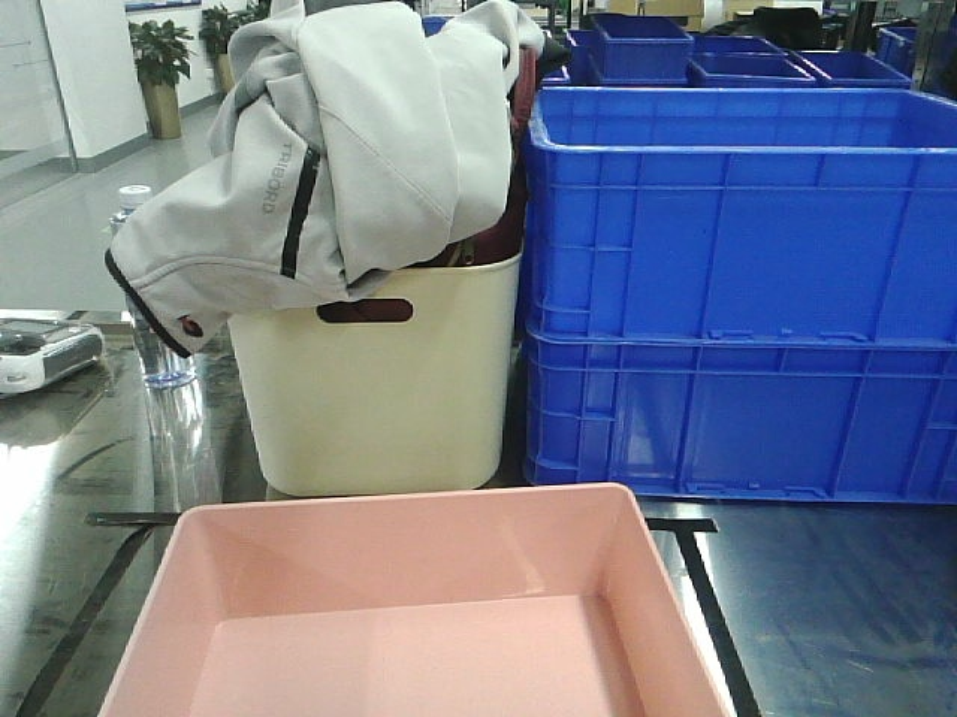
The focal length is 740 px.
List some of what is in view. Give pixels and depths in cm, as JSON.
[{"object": "pink plastic bin", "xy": [561, 595], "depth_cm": 57.4}, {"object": "white handheld device", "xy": [36, 353], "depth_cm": 82.9}, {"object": "clear water bottle", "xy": [166, 366], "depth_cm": 86.5}, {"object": "grey jacket", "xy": [349, 145], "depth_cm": 45.9}, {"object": "cream plastic basket", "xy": [401, 384], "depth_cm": 62.7}]
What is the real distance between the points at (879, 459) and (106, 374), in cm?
86.0
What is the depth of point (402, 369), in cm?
61.9
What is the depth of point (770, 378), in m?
0.64
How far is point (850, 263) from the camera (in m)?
0.58
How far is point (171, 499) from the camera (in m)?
0.70
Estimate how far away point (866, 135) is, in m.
0.83
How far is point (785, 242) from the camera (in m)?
0.58
